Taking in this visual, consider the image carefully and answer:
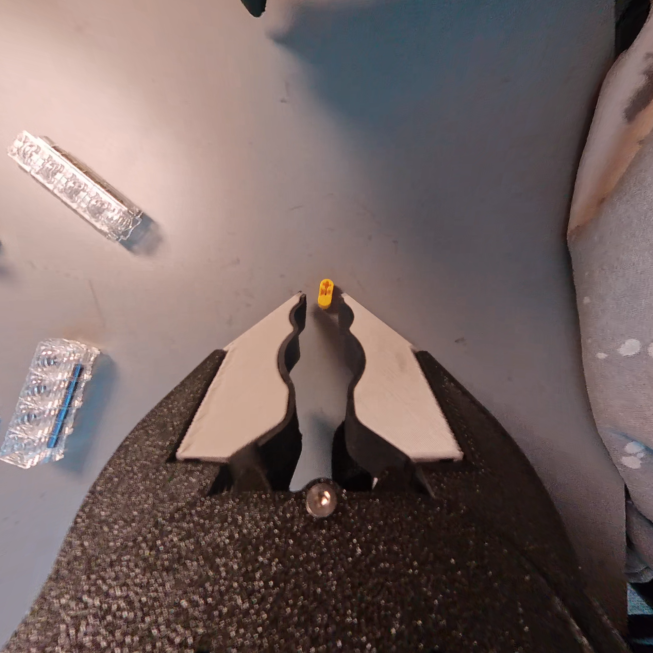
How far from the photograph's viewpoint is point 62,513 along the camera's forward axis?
162 mm

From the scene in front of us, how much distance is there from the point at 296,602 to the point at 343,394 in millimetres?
121

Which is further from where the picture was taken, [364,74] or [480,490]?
[364,74]

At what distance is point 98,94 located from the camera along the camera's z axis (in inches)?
6.48

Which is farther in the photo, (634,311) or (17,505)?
(17,505)

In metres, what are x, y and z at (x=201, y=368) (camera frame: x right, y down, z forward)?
(-0.040, 0.013, 0.089)

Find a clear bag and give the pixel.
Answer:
[42,402]

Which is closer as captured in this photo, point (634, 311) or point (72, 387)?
point (634, 311)

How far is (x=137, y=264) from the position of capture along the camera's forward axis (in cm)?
16.3

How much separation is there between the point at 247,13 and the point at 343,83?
72 mm

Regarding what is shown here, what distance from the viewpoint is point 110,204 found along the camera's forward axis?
0.147 metres

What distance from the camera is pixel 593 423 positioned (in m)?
0.156

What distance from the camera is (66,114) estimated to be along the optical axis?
165 mm

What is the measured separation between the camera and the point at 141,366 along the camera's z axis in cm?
16.2

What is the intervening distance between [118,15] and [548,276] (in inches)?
11.76

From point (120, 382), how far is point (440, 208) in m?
0.215

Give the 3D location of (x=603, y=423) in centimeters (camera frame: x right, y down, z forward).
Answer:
(14.6, 5.1, 14.4)

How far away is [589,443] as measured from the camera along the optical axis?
0.511ft
